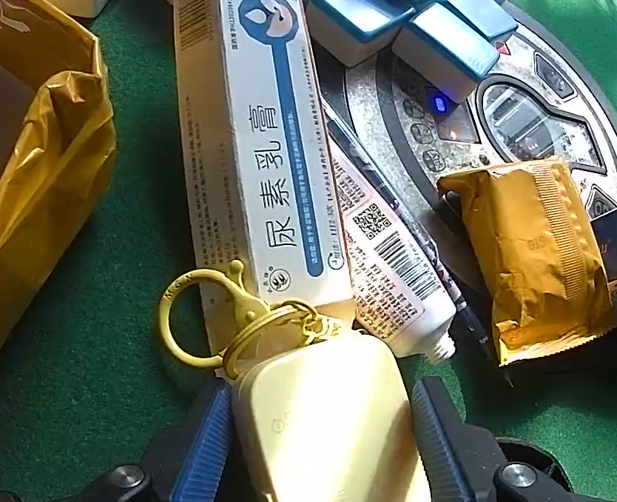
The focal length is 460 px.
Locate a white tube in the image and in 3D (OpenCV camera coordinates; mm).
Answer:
(389,266), at (25, 5, 138)

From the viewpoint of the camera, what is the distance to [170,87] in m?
0.154

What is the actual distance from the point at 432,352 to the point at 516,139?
12.4cm

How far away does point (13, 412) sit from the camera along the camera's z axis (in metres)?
0.105

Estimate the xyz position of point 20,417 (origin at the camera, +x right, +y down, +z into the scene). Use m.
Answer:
(-0.083, 0.047, 0.105)

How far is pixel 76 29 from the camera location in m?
0.094

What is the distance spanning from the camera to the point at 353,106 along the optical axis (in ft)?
0.575

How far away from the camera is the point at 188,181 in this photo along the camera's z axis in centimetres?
13.2

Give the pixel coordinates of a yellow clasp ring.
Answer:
(197, 318)

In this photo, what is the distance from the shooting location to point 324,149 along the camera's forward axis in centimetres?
13.3

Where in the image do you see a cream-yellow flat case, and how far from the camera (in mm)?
(337, 451), 105 mm

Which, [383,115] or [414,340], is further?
[383,115]

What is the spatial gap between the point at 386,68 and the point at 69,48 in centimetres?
13.4

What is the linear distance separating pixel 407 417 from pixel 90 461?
90mm

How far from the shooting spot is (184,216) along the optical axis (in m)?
0.140

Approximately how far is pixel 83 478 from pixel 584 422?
195mm

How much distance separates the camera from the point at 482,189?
6.06 inches

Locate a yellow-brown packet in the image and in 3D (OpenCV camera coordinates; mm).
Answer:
(537,258), at (80, 2, 145)

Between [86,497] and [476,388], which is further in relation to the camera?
[476,388]

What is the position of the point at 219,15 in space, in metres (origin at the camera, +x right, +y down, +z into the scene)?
(-0.027, -0.070, 0.121)

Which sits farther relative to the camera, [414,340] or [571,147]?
[571,147]

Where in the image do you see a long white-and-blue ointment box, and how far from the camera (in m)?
(256, 140), 0.124 m
